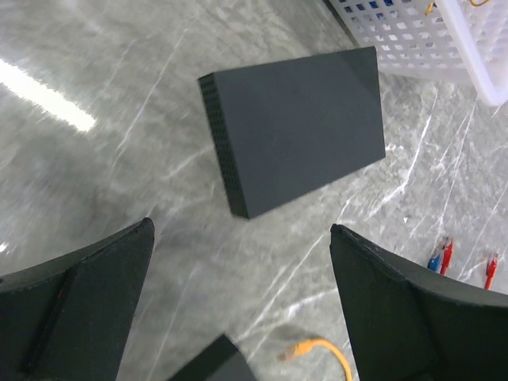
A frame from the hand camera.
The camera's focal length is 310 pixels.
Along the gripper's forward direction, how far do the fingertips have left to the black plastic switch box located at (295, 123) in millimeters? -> 101 millimetres
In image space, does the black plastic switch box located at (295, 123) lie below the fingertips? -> no
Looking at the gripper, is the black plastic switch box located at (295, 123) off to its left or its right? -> right
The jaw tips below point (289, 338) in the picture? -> no
